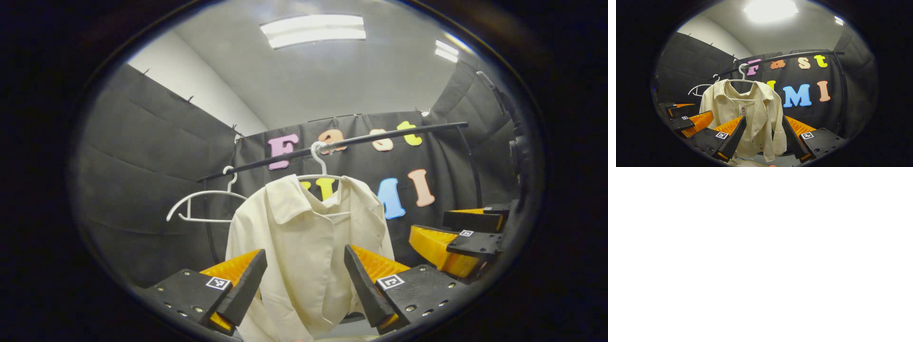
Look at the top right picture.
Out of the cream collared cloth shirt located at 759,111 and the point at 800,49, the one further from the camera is the point at 800,49.
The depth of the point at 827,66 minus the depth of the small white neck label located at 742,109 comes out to 430 mm.
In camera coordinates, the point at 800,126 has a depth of 90 mm.
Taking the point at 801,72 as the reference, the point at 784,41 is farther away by 1238 mm.
